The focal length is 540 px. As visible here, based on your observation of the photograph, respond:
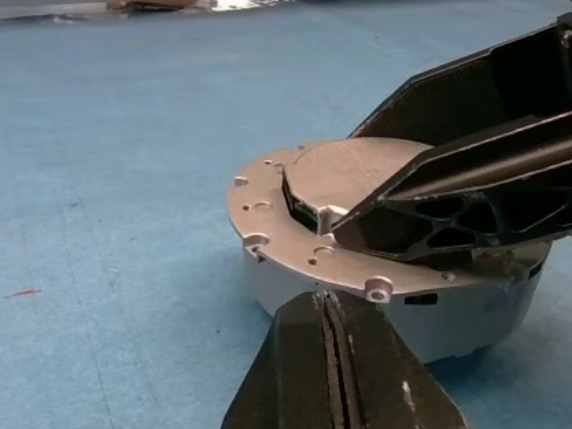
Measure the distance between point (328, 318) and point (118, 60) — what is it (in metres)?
0.377

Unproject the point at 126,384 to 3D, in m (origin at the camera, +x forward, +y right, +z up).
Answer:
(0.147, -0.044, -0.048)

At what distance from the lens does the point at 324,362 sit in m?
0.073

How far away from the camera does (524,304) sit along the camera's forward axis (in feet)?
0.487

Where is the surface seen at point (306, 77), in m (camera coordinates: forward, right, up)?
(0.398, 0.015, 0.100)

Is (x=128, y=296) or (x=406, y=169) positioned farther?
(x=128, y=296)

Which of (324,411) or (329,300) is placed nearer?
(324,411)

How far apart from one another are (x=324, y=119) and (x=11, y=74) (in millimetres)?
221

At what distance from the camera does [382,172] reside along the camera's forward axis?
0.154 m

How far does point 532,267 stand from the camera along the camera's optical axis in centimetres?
14.1

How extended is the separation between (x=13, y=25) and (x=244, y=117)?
0.291m

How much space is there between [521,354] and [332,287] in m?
0.081

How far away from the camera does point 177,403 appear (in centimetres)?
14.2

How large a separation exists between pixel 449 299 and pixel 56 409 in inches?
4.14

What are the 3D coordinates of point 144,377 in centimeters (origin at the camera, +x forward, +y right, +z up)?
(14.9, -4.0, -4.6)

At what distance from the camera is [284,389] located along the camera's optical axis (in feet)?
0.224

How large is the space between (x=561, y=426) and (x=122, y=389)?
0.390ft

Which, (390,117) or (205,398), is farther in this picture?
(390,117)

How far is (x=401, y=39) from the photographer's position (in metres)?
0.512

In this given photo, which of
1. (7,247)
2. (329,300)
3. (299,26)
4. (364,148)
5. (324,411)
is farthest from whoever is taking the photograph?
(299,26)

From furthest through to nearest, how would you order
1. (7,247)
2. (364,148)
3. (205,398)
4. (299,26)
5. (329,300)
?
1. (299,26)
2. (7,247)
3. (364,148)
4. (205,398)
5. (329,300)

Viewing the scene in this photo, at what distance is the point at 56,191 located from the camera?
0.238 m

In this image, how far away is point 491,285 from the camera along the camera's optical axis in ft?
0.437
